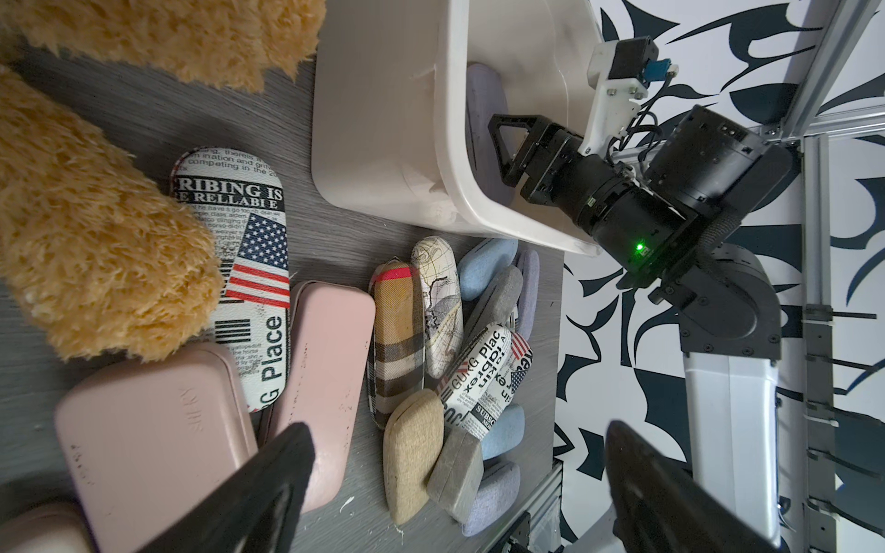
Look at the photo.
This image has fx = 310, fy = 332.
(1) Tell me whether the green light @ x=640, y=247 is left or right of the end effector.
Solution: right
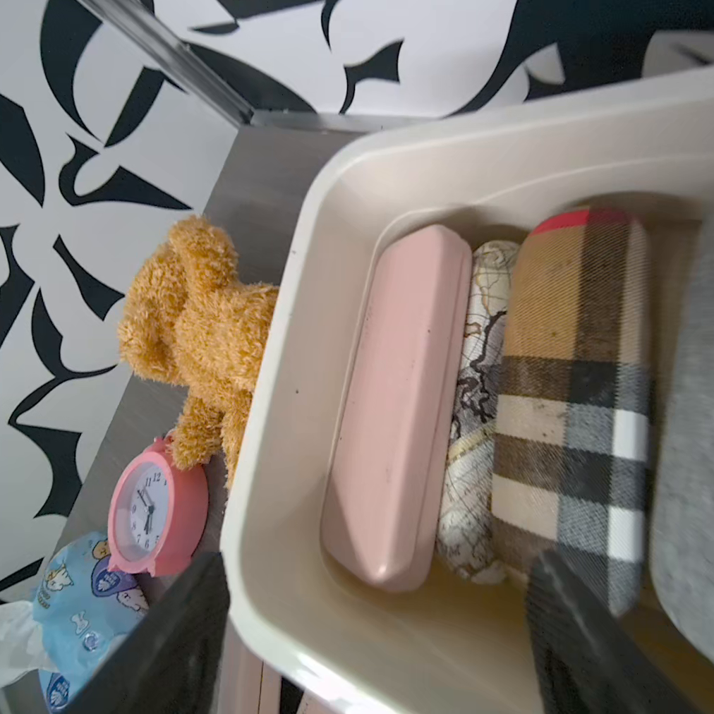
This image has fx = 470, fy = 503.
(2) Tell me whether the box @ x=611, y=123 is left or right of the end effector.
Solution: right
